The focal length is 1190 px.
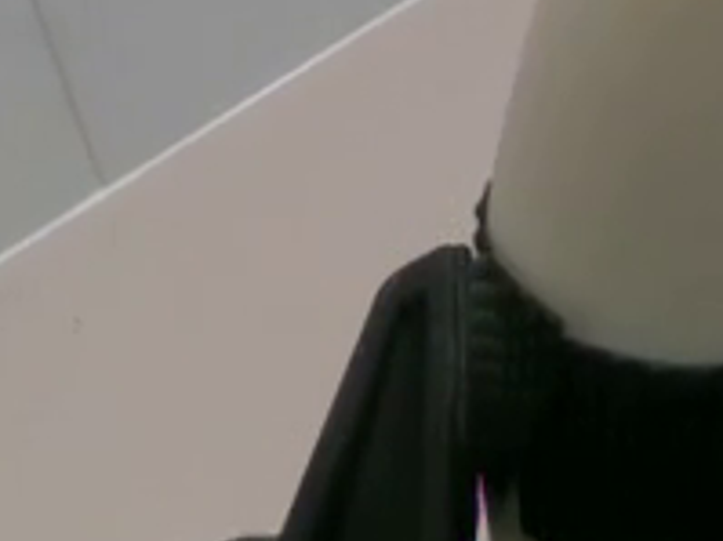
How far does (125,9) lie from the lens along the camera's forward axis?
68.5 cm

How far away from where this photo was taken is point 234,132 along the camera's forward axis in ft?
2.469

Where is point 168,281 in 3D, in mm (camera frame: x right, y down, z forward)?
(-99, 7, 634)

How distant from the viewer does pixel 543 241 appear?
0.084 m

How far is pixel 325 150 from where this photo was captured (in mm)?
721

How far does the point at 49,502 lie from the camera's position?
515mm

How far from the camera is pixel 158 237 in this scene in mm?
669

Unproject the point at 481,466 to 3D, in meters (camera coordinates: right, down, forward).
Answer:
(0.010, 0.016, 0.095)

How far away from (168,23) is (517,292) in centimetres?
65.0

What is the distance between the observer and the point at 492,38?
2.653ft

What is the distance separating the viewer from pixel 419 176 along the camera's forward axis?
0.686 metres

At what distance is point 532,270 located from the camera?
0.086 meters

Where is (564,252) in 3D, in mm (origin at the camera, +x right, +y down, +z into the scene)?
(14, -1, 83)

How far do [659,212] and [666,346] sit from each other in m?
0.011
